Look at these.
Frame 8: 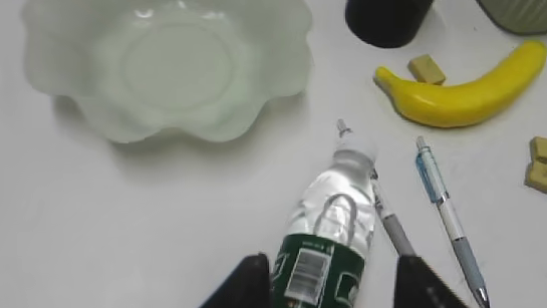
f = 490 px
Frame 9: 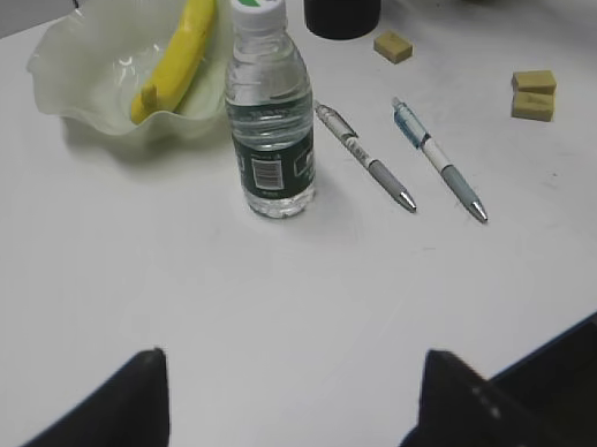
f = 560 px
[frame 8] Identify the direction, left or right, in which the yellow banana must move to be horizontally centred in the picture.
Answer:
left
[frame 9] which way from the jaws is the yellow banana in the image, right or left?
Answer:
left
